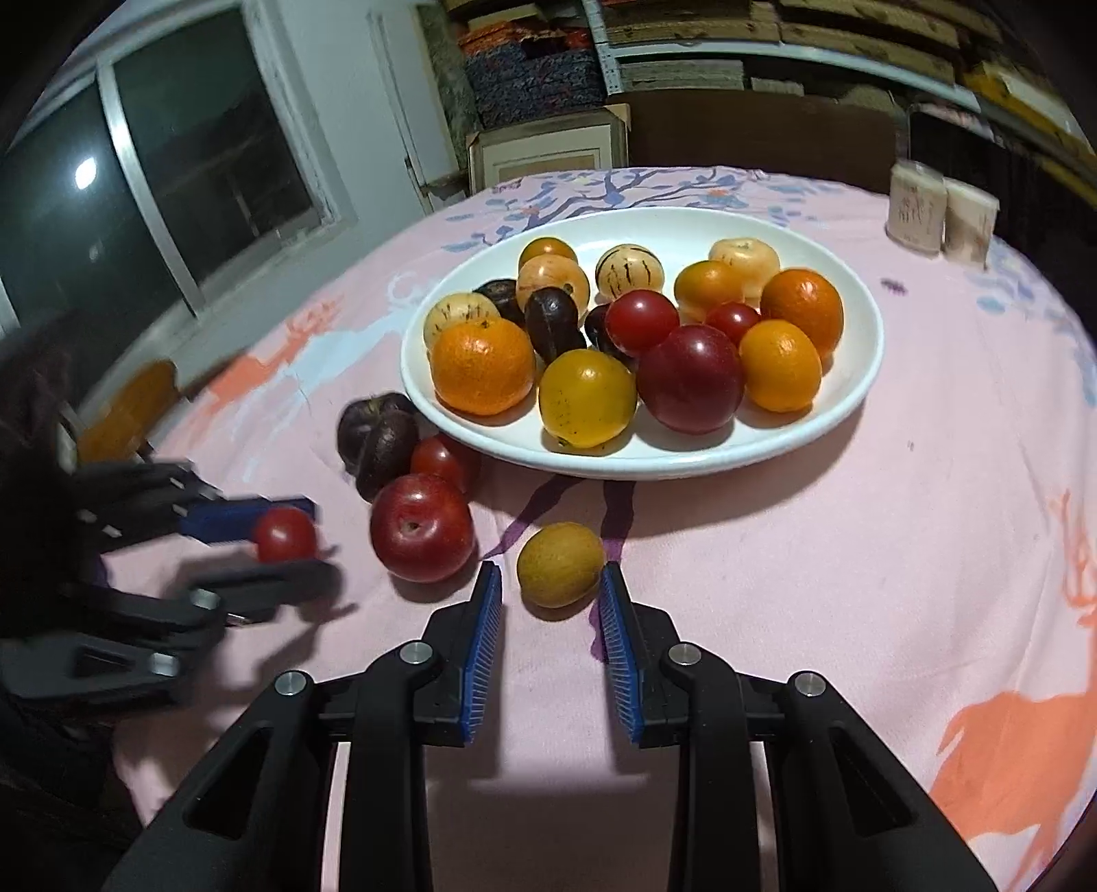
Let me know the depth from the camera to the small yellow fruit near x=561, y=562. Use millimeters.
around 119 mm

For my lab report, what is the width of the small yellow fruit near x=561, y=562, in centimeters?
around 2.7 cm

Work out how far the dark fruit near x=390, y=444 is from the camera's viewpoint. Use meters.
around 0.162 m

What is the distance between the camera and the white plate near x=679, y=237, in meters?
around 0.267 m

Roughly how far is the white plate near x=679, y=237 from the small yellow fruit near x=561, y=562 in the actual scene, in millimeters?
around 262 mm

